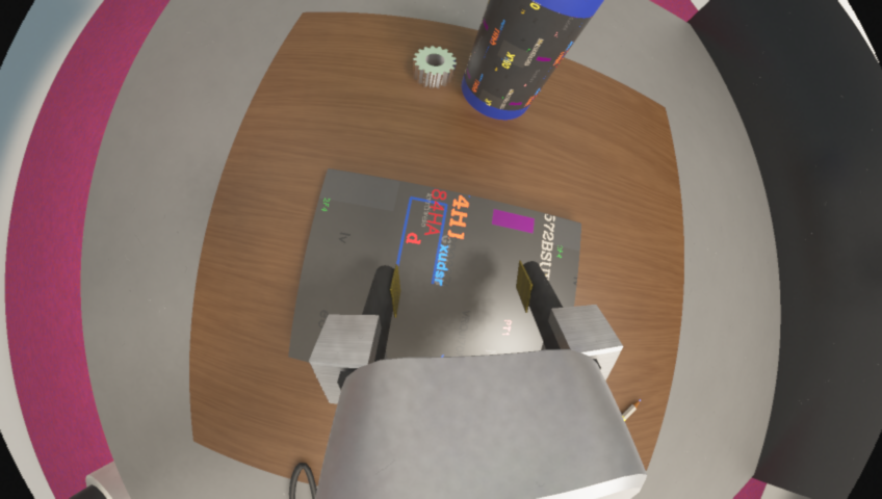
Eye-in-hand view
Estimate the sideways and vertical offset of the gear near column 431, row 73 from the gripper's line of sight.
A: left 17 mm, up 121 mm
B: left 17 mm, down 121 mm
A
The book near column 436, row 266 sideways from the fingers: how far? No need to be exact.
left 13 mm
Am I supposed to move up or down in my camera frame to point at the bottle near column 520, row 51?
A: up
B: down
A
